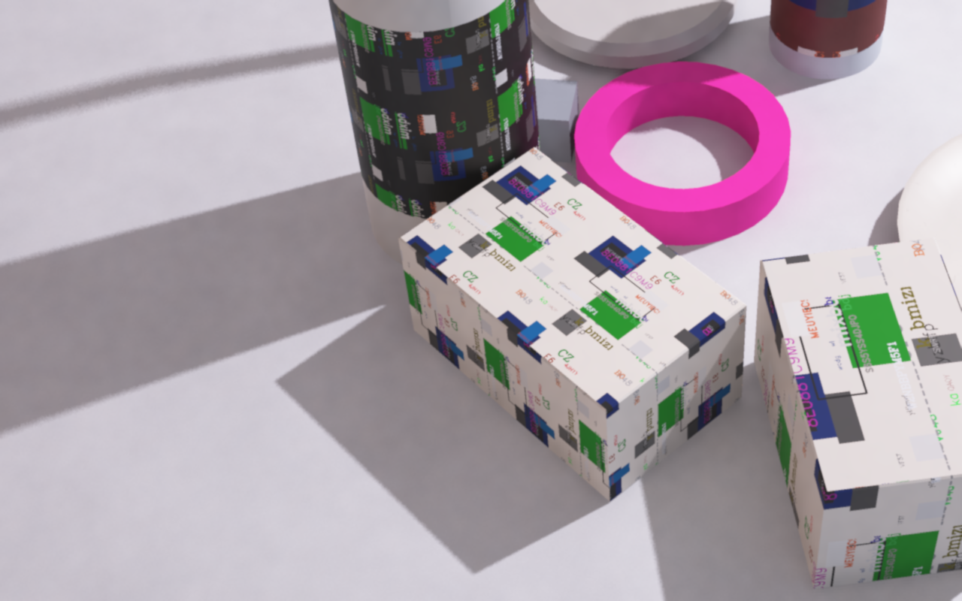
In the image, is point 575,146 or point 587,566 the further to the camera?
point 575,146

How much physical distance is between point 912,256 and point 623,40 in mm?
244

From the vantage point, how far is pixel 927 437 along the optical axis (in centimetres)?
67.4

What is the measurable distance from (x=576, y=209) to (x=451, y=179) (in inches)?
2.38

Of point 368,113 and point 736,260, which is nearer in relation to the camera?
point 368,113

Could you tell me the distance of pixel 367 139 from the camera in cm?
79.4

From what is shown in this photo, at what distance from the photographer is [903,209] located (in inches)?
32.36

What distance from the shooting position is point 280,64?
95.4 cm

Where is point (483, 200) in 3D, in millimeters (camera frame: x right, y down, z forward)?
(1, -45, 783)

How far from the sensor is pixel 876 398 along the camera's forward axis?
688 millimetres

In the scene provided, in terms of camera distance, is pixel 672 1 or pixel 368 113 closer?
pixel 368 113

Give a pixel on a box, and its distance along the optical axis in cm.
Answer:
(866, 406), 68.6 cm

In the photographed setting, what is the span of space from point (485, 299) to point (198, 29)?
0.32 metres

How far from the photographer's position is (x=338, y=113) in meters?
0.93

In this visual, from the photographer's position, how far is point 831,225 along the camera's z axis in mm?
844

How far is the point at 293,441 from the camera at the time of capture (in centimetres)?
78.5

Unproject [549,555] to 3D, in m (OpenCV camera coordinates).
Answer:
(0.029, 0.108, 0.735)

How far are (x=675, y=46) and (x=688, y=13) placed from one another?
23 millimetres
